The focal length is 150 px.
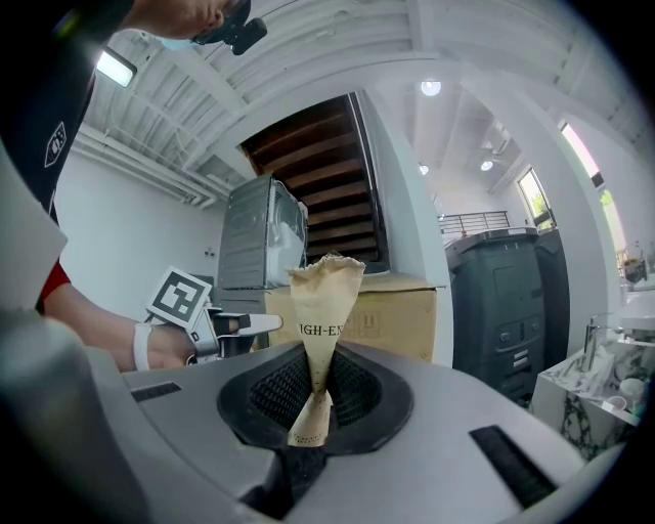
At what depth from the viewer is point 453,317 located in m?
0.630

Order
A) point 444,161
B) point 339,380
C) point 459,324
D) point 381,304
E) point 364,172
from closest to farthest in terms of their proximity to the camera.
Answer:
1. point 339,380
2. point 381,304
3. point 459,324
4. point 364,172
5. point 444,161

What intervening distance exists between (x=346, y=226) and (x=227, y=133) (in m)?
1.762

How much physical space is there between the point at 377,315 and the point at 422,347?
0.141 metres

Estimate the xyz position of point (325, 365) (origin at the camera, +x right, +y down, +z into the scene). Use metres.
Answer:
(0.000, 0.063, 0.084)

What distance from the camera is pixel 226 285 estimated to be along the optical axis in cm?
95.2

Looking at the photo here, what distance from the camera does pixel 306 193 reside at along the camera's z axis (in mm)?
1846

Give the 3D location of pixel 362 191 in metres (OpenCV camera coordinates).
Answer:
(0.409, -0.795, 1.636)

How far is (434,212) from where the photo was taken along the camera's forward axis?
0.553m

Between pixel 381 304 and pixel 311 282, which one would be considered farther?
pixel 381 304

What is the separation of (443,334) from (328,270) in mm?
624

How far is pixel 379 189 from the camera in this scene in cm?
172.9

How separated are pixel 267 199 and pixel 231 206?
1.246ft

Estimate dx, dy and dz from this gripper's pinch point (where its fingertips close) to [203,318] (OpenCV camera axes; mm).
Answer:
(-140, 14, 43)

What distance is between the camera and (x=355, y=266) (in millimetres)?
87

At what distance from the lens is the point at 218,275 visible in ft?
3.280

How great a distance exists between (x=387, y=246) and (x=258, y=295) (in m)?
1.768

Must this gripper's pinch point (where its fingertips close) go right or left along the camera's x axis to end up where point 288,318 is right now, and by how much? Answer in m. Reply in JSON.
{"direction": "left", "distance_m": 0.110}

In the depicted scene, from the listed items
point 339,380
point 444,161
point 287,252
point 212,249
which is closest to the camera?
point 339,380

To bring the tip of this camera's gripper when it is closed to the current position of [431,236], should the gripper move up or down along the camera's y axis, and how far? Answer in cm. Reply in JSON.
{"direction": "up", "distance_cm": 15.4}

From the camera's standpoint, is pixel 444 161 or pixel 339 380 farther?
pixel 444 161

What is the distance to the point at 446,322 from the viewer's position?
461 millimetres

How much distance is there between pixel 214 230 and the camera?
2267 mm

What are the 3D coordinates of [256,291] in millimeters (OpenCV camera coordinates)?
(-410, 170, 852)

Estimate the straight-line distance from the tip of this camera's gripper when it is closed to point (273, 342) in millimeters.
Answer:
468

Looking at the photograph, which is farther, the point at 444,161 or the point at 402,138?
the point at 444,161

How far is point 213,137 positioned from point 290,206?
46.10 inches
